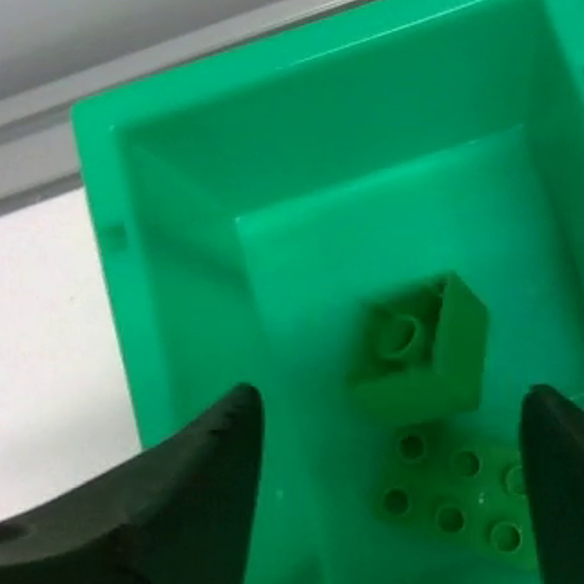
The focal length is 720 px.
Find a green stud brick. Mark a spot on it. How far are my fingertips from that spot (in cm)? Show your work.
Where the fingertips would meet: pixel (390, 402), depth ≈ 14.9 cm
Green stud brick: pixel (418, 367), depth ≈ 18.7 cm
Forward = object depth - fingertip depth = 18.7 - 14.9 = 3.8 cm
Right of the fingertips ≈ 0.7 cm
Down from the fingertips ≈ -0.3 cm
Distance = sqrt(forward^2 + right^2 + down^2) = sqrt(3.8^2 + 0.7^2 + (-0.3)^2) = 3.9 cm
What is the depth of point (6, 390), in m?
0.24
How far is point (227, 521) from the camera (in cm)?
11.5
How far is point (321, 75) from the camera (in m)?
0.16
